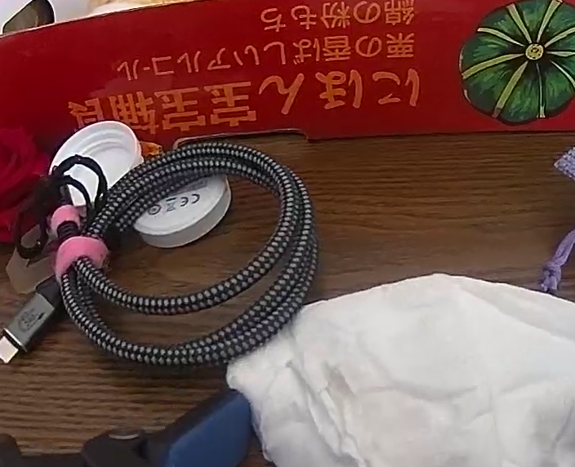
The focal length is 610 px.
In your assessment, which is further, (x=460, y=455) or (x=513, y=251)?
(x=513, y=251)

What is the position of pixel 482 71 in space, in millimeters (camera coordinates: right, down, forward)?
(77, -66, 231)

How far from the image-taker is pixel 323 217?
0.224 metres

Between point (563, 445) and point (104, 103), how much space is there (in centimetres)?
21.9

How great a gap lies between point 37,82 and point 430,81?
168 millimetres

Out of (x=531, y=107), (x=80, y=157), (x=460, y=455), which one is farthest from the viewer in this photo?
(x=531, y=107)

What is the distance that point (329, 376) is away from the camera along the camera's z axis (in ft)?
0.472

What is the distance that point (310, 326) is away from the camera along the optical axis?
0.160 metres

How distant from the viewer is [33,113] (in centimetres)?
25.7

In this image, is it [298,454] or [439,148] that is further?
[439,148]

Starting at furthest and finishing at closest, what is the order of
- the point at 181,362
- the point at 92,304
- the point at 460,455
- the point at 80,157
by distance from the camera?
the point at 80,157, the point at 92,304, the point at 181,362, the point at 460,455

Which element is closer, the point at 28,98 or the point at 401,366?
the point at 401,366

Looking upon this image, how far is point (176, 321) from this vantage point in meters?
0.191

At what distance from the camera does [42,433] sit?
168 millimetres

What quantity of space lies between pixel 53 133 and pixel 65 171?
0.061 metres

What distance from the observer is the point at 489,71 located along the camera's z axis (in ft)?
0.758

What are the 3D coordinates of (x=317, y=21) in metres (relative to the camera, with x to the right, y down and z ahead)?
(0.009, -0.080, 0.223)

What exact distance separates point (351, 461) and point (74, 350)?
4.17 inches

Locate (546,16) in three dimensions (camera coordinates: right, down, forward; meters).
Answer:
(0.097, -0.086, 0.212)

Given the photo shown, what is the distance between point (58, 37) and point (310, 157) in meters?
0.119

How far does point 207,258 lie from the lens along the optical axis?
214mm

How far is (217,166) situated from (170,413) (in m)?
0.090

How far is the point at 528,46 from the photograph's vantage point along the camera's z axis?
0.222 metres
